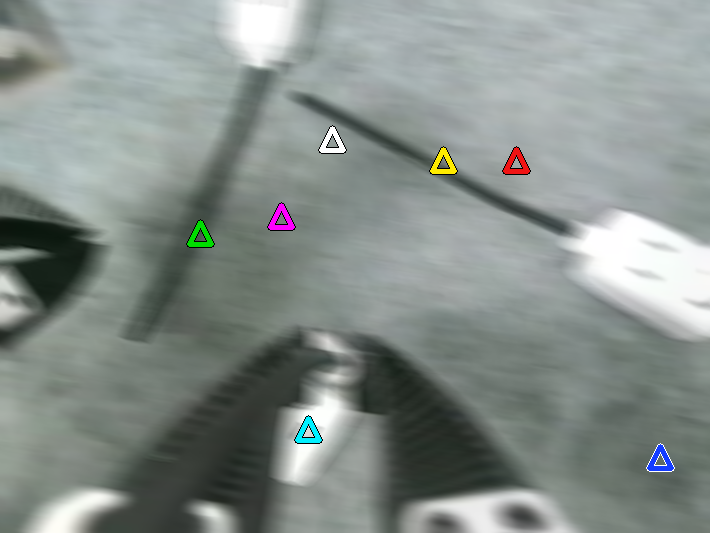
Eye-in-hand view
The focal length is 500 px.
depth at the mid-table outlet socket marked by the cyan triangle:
19 centimeters.
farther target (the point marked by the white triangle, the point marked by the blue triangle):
The point marked by the white triangle.
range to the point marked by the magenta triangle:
23 centimeters.
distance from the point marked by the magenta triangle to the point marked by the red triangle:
11 centimeters.
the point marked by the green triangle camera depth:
23 centimeters.
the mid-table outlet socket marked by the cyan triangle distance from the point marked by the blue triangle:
13 centimeters.
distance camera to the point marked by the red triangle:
22 centimeters.
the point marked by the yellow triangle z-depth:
22 centimeters.
